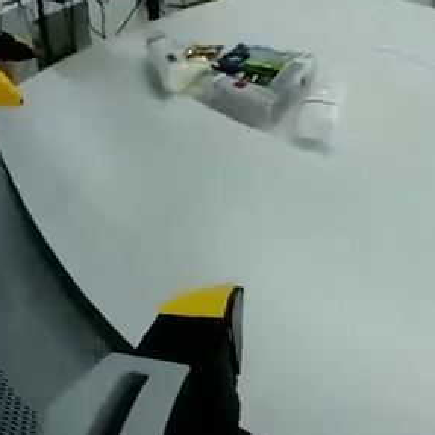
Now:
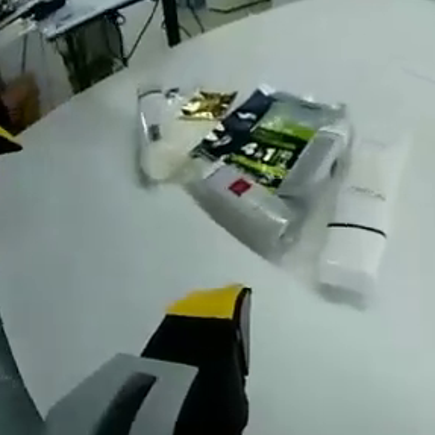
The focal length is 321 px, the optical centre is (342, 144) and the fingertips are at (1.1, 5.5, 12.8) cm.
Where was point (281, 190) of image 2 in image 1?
[268, 88]
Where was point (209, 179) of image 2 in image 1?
[218, 82]
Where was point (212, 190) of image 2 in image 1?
[221, 89]
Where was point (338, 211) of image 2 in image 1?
[309, 96]
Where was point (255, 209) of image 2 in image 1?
[252, 95]
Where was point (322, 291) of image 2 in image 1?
[299, 143]
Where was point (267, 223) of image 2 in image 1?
[260, 102]
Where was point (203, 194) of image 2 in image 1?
[210, 97]
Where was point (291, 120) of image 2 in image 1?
[269, 60]
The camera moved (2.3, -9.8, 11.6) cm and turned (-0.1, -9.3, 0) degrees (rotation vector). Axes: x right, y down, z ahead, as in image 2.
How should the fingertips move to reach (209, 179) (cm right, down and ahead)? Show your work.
Same point in image 1: (218, 82)
Lens distortion: too large to triangulate
Estimated depth ≈ 23.8 cm
Right of the camera ≈ -10.5 cm
Down from the camera ≈ 2.8 cm
Offset = (right, down, depth) - fingertips = (-10.5, 2.8, 23.8) - (1.1, 5.5, 12.8) = (-11.6, -2.7, 11.0) cm
Is that point where the fingertips would close? no
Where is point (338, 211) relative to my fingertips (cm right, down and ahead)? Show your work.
Same point in image 1: (309, 96)
Lens distortion: small
With the camera's turn undone = (309, 96) rotated by (0.1, 9.3, 0) degrees = (361, 96)
Shift in y = 96 - 211 = -115 px
Pixels from centre = 96 - 144 = -48 px
Depth = (focal length × move down - pixels from centre × move ahead) / shift = (321 × (-9.8) - (-48) × 11.6) / (-115) = (-3145.8 - (-556.8)) / (-115) = -2589 / (-115) = 22.5 cm
Right of the camera = (x - centre x) × depth / focal length = (338 - 342) × 22.5 / 321 = -0.3 cm
Down from the camera = (y - centre y) × depth / focal length = (211 - 144) × 22.5 / 321 = 4.7 cm
Offset = (right, down, depth) - fingertips = (-0.3, 4.7, 22.5) - (1.1, 5.5, 12.8) = (-1.4, -0.8, 9.7) cm
Is that point where the fingertips would close? no
